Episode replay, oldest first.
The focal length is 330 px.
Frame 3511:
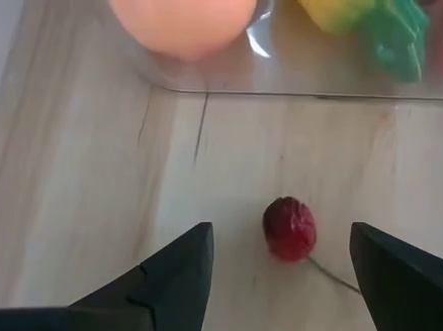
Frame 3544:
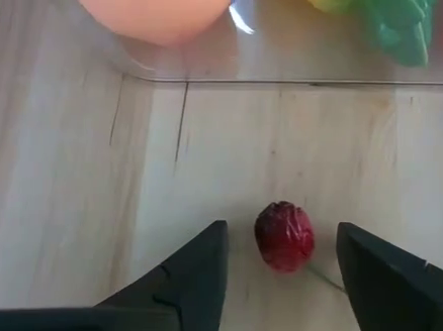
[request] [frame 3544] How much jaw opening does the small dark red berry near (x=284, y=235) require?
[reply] I'd estimate 0.017 m.
